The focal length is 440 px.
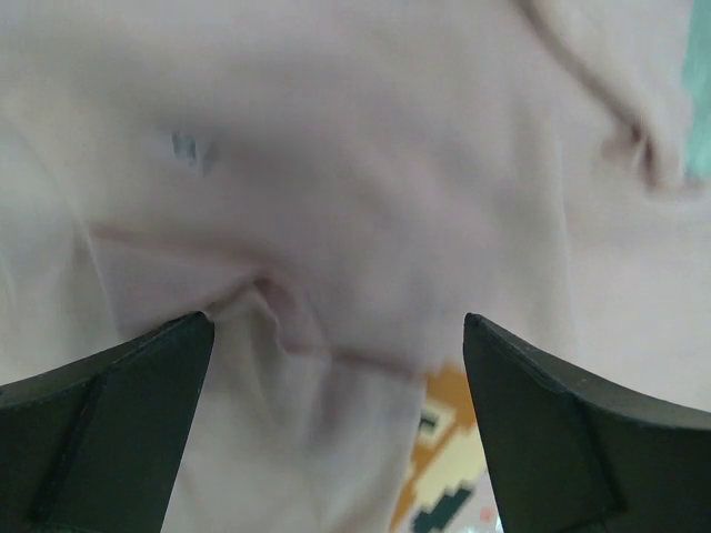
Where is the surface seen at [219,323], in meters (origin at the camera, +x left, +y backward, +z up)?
(0.050, -0.160, -0.020)

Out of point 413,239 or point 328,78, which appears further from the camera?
point 413,239

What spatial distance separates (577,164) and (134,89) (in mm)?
172

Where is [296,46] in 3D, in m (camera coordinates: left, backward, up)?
(0.018, -0.135, 0.070)

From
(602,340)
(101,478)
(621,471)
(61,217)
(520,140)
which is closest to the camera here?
(621,471)

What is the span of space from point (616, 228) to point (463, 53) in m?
0.117

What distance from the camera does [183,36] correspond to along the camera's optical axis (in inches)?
4.92

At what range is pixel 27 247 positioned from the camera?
0.131 meters

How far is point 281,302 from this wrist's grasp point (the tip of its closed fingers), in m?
0.027

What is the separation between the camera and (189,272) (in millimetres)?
150

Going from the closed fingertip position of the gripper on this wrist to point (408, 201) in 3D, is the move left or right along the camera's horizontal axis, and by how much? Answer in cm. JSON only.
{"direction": "right", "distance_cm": 2.7}

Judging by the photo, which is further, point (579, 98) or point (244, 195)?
point (579, 98)

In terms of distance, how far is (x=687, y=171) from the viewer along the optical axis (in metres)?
0.209

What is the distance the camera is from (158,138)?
0.434ft

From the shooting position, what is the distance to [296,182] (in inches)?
5.93

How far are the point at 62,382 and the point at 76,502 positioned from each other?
22mm

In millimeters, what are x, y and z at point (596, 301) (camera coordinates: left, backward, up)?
(-124, -221, -17)

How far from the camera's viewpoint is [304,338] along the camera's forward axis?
17.4 cm

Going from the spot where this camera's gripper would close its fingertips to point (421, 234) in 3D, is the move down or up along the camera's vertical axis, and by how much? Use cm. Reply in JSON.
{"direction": "up", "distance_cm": 3.1}

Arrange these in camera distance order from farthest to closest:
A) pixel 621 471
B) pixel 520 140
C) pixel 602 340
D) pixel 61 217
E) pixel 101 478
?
pixel 602 340, pixel 520 140, pixel 61 217, pixel 101 478, pixel 621 471

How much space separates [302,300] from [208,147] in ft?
0.212

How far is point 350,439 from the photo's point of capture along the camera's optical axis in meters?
0.201

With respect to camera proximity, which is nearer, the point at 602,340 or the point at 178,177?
the point at 178,177

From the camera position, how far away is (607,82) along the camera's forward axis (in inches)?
6.95

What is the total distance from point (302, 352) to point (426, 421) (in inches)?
3.09

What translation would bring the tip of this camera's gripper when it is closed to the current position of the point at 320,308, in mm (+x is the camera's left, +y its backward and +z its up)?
(7, -22, 2)

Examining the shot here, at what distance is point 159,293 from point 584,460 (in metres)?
0.133
